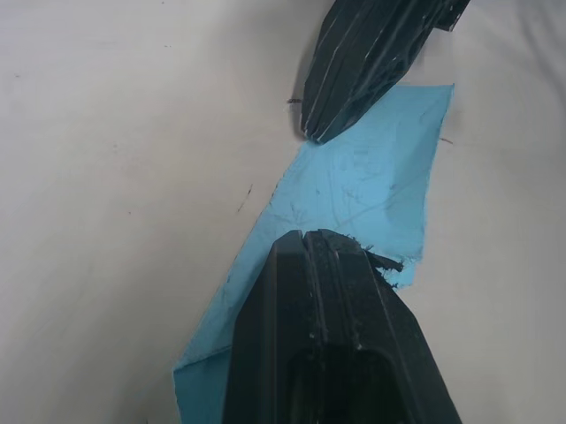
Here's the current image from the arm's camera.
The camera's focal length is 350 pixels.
Measured in 3D, the distance from the spot at pixel (x=167, y=351) to the spot at pixel (x=189, y=111) is 8.3 centimeters.
From the viewpoint, the spot at pixel (x=304, y=156) is farther than the spot at pixel (x=167, y=351) by approximately 3.3 centimeters.
Along the camera's viewing axis, the spot at pixel (x=263, y=261) is 9.8 centimeters out.
The straight-line distance between the spot at pixel (x=304, y=156) and the spot at pixel (x=42, y=278) is 8.6 centimeters.
In terms of distance to the camera, between the spot at pixel (x=42, y=278) and the spot at pixel (x=430, y=216) the larger belongs to the spot at pixel (x=430, y=216).
